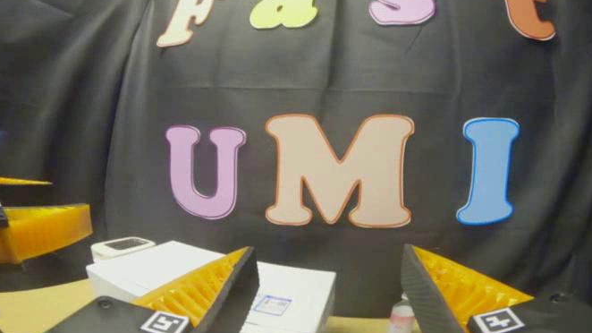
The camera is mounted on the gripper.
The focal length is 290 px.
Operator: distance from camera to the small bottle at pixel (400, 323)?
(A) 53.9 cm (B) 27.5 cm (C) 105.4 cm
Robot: (A)
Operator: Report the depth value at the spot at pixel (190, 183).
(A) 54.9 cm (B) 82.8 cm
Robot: (B)
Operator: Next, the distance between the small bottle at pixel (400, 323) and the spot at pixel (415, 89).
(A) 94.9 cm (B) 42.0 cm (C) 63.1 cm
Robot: (C)
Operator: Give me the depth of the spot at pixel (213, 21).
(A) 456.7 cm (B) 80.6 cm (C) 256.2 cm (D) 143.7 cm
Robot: (B)
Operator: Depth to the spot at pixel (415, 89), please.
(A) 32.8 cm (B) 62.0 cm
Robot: (B)
